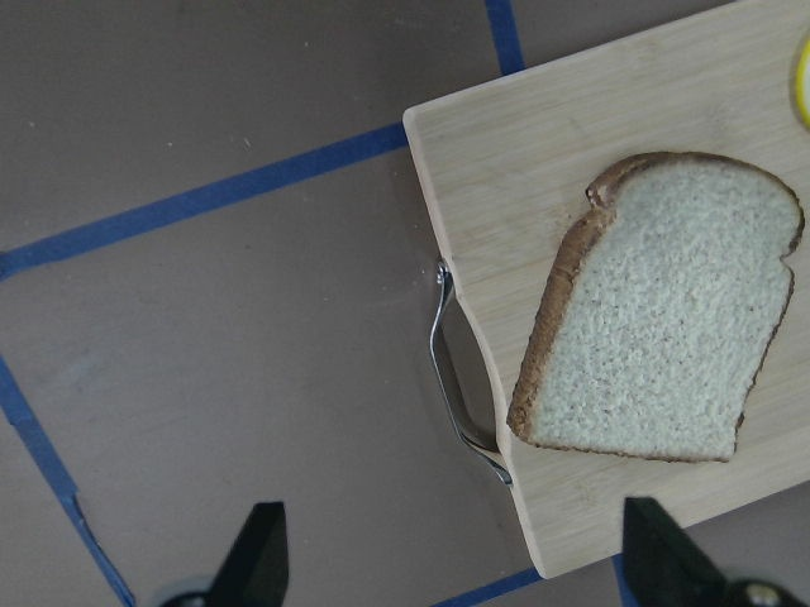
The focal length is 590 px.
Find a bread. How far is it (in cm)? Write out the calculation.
Location: (671, 283)
Endpoints: (613, 453), (712, 156)
Span in pixels = √((712 - 613)² + (453 - 156)²) = 313 px
Actual span ≈ 13.0 cm
Distance from the camera = focal length · actual span / span in pixels = 590 · 13.0 / 313 = 24.5 cm
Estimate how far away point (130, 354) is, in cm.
24.4
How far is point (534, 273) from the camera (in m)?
0.244
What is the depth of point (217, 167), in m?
0.227
